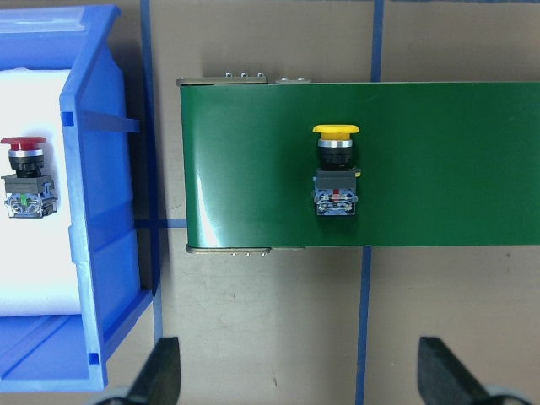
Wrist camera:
Between the red-capped button and the long green conveyor belt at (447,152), which lies closer to the gripper fingers?
Answer:
the long green conveyor belt
